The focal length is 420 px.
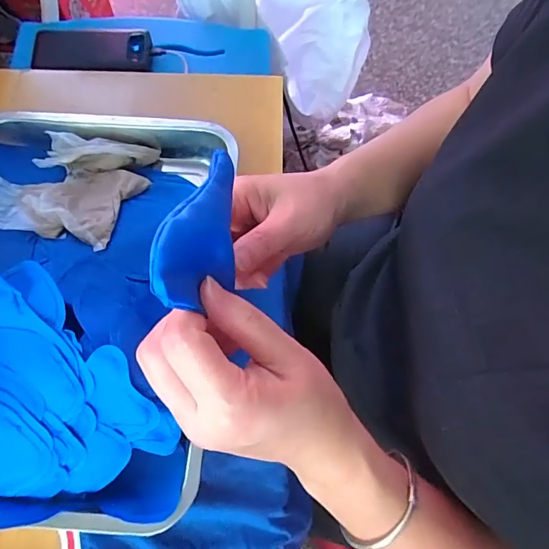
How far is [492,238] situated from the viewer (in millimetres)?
226

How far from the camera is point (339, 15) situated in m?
0.761

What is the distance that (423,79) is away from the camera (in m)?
1.352

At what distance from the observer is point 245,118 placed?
57.6cm

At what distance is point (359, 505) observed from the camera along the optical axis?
0.216 metres

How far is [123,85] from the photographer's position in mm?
513

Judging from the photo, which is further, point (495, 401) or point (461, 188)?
point (461, 188)

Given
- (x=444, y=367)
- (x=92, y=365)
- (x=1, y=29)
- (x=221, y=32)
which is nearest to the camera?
(x=444, y=367)

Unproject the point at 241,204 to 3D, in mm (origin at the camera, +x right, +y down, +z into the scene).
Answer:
(-20, -42, 254)

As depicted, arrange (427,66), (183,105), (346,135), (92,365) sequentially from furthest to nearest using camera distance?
(427,66)
(346,135)
(183,105)
(92,365)

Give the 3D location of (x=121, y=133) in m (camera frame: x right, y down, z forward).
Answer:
(-0.158, -0.145, 0.434)

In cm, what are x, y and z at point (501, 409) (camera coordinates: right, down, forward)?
(10.2, 6.1, 19.0)

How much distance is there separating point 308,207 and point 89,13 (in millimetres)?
1157

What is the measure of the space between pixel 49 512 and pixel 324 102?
2.207 ft

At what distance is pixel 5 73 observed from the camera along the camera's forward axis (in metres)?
0.523

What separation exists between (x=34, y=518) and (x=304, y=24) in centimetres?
81.9

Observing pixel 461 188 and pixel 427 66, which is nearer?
pixel 461 188

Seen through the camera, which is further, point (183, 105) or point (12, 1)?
point (12, 1)

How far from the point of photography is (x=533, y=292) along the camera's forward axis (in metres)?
0.206

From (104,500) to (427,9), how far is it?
1.919 m

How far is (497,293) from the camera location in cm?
21.7

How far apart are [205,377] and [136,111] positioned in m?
0.486

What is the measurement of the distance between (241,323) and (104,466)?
7.54 inches
